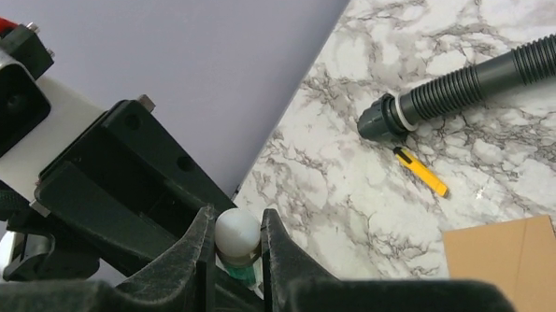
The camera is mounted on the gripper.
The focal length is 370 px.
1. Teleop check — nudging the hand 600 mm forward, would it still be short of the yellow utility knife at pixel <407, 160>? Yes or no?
no
